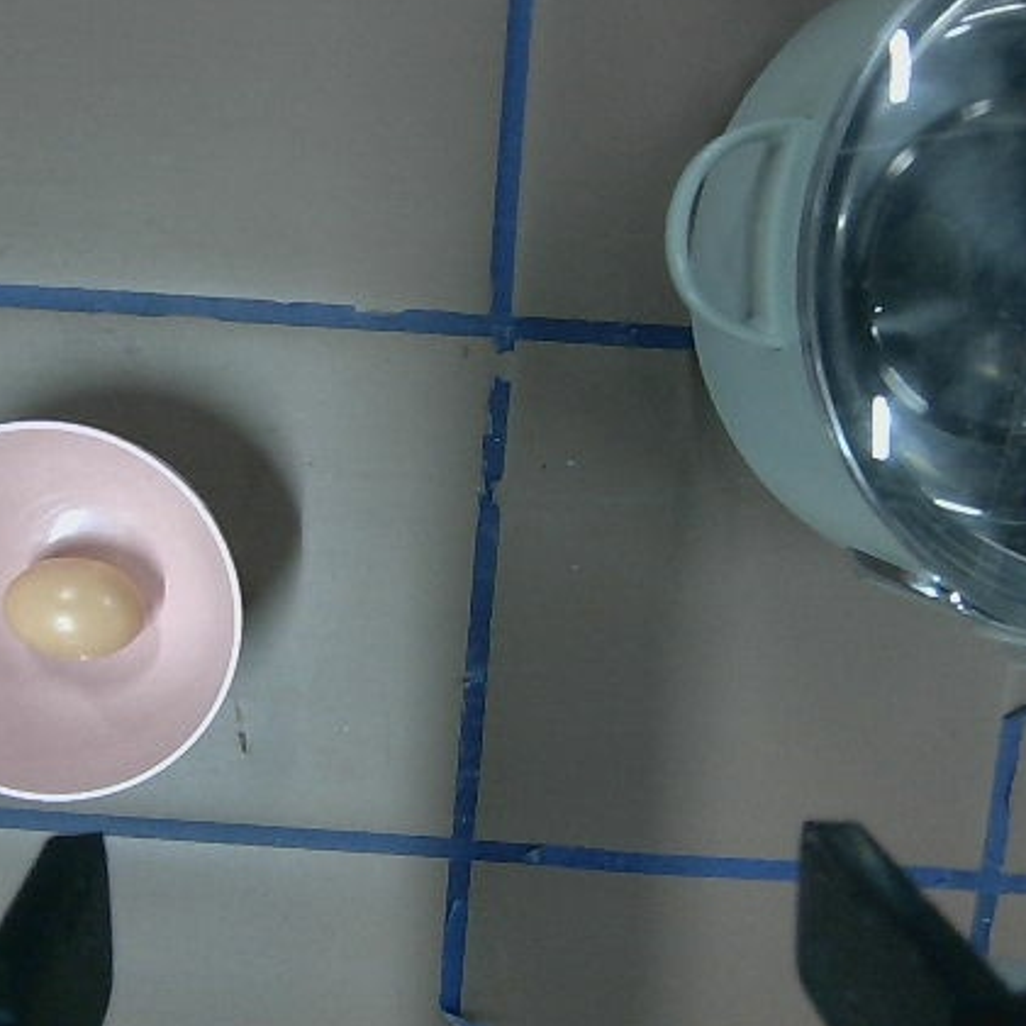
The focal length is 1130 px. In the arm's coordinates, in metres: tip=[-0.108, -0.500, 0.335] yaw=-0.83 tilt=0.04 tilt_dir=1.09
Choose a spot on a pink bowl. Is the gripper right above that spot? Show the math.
Pink bowl: pixel (18, 722)
Spot straight below the gripper: (403, 527)
Gap right in the image ≈ -0.162 m
Gap up in the image ≈ -0.075 m
Image right, in the arm's axes = (cos(yaw), sin(yaw)) = (cos(-0.83), sin(-0.83)) = (0.675, -0.738)
Image up, in the arm's axes = (-sin(yaw), cos(yaw)) = (0.738, 0.675)
Move = gap right · image right + gap up · image up = -0.162 · (0.675, -0.738) + (-0.075) · (0.738, 0.675) = (-0.165, 0.069) m
Goal = tip + move = (-0.108, -0.500) + (-0.165, 0.069) = (-0.273, -0.431) m
Length of the move = √((-0.165)² + 0.069²) = 0.179 m
Lined up (within 0.02 m)? 0.179 ≥ 0.02, so no
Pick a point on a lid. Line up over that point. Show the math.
Lid: pixel (966, 279)
Spot straight below the gripper: (403, 527)
Gap right in the image ≈ 0.217 m
Gap up in the image ≈ 0.098 m
Image right, in the arm's axes = (cos(yaw), sin(yaw)) = (cos(-0.83), sin(-0.83)) = (0.675, -0.738)
Image up, in the arm's axes = (-sin(yaw), cos(yaw)) = (0.738, 0.675)
Move = gap right · image right + gap up · image up = 0.217 · (0.675, -0.738) + 0.098 · (0.738, 0.675) = (0.219, -0.094) m
Goal = tip + move = (-0.108, -0.500) + (0.219, -0.094) = (0.111, -0.594) m
Length of the move = √(0.219² + (-0.094)²) = 0.238 m
Already lined up (within 0.02 m)? 0.238 ≥ 0.02, so no
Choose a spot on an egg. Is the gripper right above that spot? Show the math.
Egg: pixel (71, 608)
Spot straight below the gripper: (403, 527)
Gap right in the image ≈ -0.136 m
Gap up in the image ≈ -0.026 m
Image right, in the arm's axes = (cos(yaw), sin(yaw)) = (cos(-0.83), sin(-0.83)) = (0.675, -0.738)
Image up, in the arm's axes = (-sin(yaw), cos(yaw)) = (0.738, 0.675)
Move = gap right · image right + gap up · image up = -0.136 · (0.675, -0.738) + (-0.026) · (0.738, 0.675) = (-0.111, 0.083) m
Goal = tip + move = (-0.108, -0.500) + (-0.111, 0.083) = (-0.219, -0.417) m
Length of the move = √((-0.111)² + 0.083²) = 0.139 m
Lined up (within 0.02 m)? 0.139 ≥ 0.02, so no
